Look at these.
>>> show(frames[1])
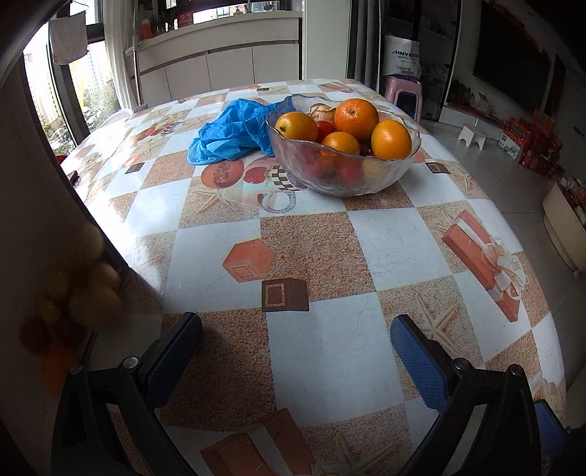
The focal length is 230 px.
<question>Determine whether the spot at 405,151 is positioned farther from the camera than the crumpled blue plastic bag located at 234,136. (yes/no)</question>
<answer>no</answer>
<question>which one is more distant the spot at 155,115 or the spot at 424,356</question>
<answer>spot at 155,115</answer>
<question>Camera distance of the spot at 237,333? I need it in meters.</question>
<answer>0.111</answer>
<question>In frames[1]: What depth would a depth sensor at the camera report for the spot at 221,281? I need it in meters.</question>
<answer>0.130</answer>
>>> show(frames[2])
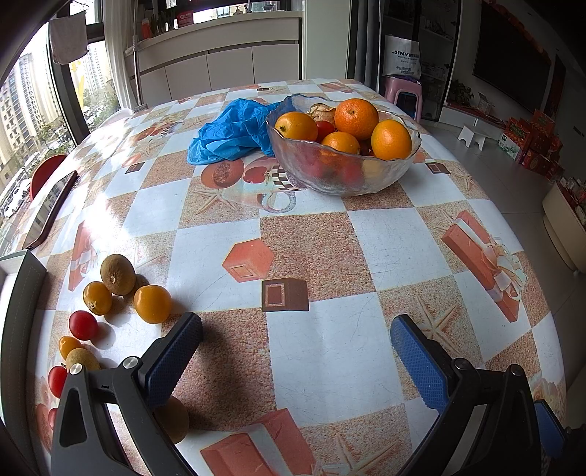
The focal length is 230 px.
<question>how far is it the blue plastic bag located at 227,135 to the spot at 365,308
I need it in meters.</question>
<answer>0.194</answer>
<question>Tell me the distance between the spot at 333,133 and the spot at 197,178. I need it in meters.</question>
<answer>0.129</answer>
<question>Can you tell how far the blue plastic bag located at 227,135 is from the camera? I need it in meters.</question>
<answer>0.194</answer>
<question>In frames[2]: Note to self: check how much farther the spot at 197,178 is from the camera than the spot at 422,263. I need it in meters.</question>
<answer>0.055</answer>
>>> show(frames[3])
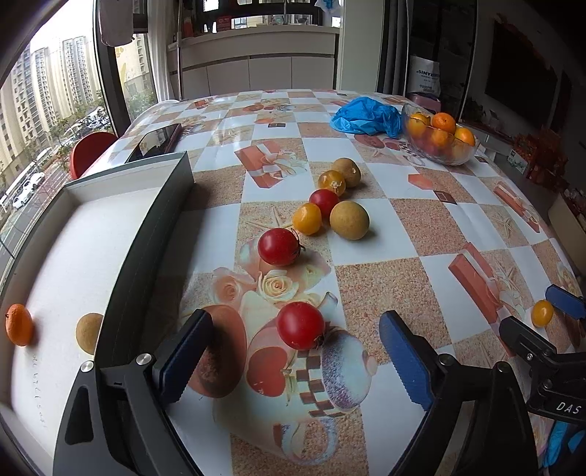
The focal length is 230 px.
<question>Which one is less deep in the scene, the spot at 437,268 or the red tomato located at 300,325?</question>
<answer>red tomato located at 300,325</answer>
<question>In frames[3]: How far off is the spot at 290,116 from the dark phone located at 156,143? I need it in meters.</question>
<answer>0.224</answer>
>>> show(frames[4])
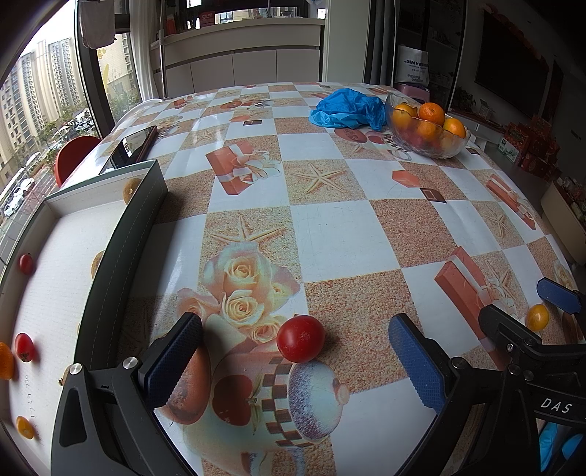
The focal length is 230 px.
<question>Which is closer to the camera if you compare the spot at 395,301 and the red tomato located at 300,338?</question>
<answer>red tomato located at 300,338</answer>
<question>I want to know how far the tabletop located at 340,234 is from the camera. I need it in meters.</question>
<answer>0.153</answer>
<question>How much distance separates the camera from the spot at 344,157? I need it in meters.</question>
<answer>0.218</answer>
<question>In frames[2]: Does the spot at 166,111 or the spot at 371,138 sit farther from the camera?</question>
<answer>spot at 166,111</answer>
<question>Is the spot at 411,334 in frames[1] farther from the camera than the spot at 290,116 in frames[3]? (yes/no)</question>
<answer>no</answer>
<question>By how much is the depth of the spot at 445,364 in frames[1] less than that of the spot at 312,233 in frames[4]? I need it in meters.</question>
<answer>0.091</answer>
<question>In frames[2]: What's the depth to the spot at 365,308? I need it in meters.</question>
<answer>0.120</answer>
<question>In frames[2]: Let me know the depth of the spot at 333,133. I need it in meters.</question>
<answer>0.163</answer>
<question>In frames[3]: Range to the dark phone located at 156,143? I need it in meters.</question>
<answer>0.272</answer>
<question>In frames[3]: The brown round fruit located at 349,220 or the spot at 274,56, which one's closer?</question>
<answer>brown round fruit located at 349,220</answer>
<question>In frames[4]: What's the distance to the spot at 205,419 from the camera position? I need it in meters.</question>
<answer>0.082</answer>
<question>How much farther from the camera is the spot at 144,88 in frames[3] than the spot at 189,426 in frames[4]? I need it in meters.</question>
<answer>0.976</answer>
